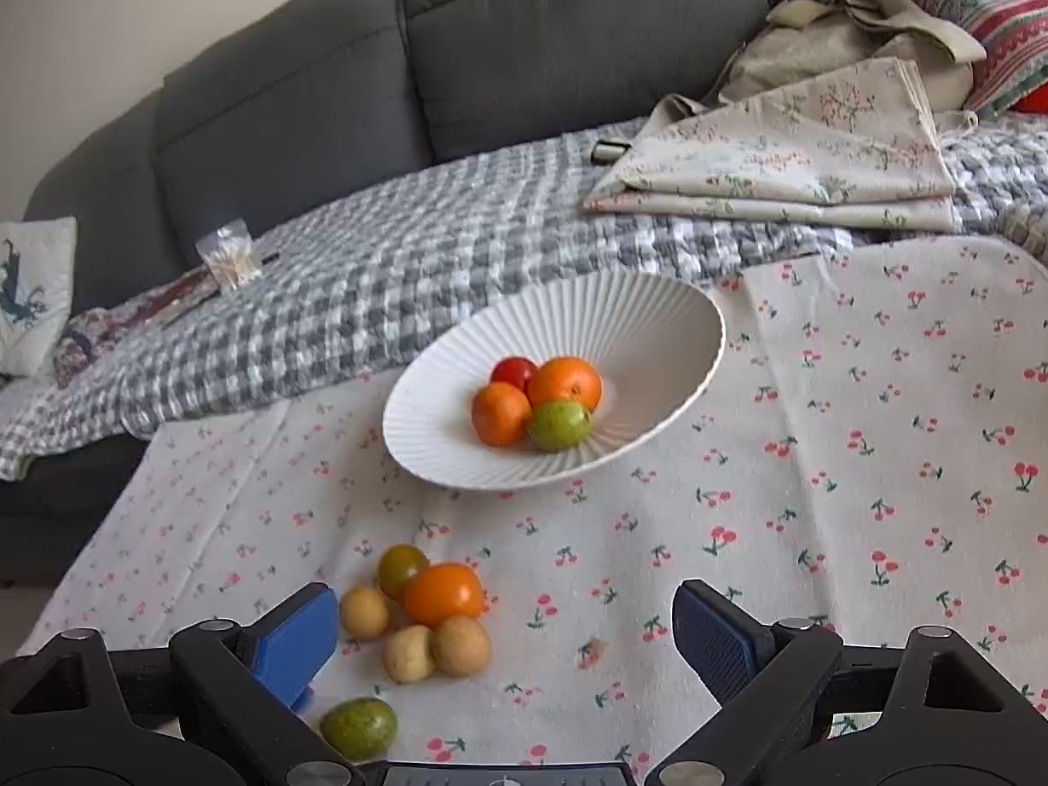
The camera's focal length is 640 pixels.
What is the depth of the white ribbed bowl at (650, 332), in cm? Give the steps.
Real size: about 21.1 cm
Edge pixels: (396, 459), (712, 301)
Size in pixels = sqrt((712 - 396)^2 + (459 - 301)^2) = 353 px
Distance = focal length * real size / size in pixels = 640 * 21.1 / 353 = 38.3 cm
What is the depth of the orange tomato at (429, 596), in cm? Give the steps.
Real size: about 3.9 cm
Edge pixels: (402, 604), (480, 584)
Size in pixels = sqrt((480 - 402)^2 + (604 - 584)^2) = 81 px
Distance = focal length * real size / size in pixels = 640 * 3.9 / 81 = 30.8 cm
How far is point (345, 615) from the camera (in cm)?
30.5
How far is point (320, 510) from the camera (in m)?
0.416
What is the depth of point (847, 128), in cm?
47.0
